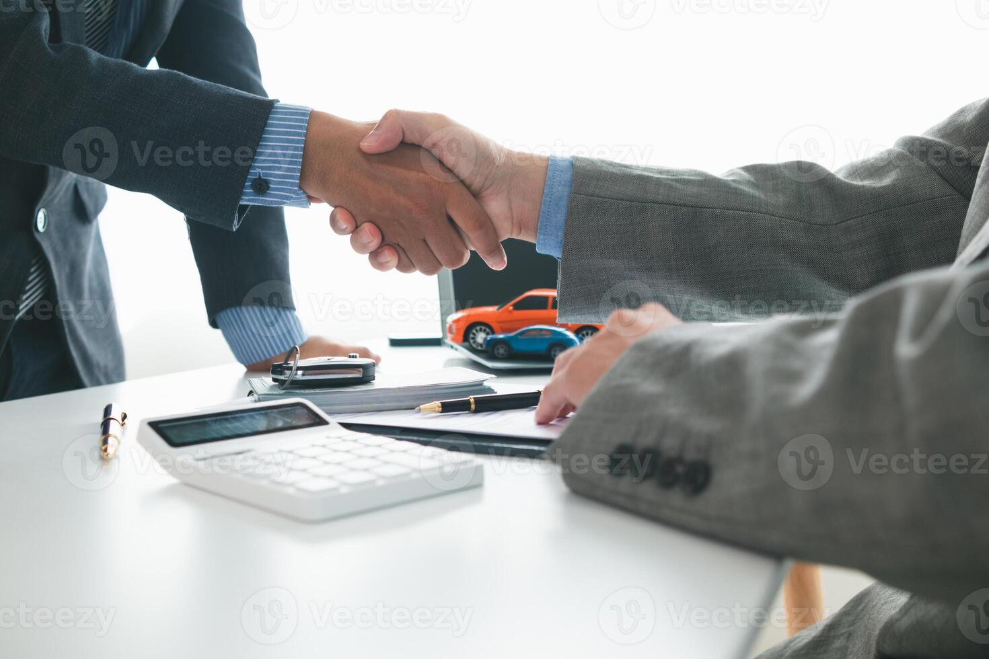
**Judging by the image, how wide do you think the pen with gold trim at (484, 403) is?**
1.0 centimetres

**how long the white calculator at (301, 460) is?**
18.5 centimetres

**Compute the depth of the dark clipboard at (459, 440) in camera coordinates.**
57.2 centimetres

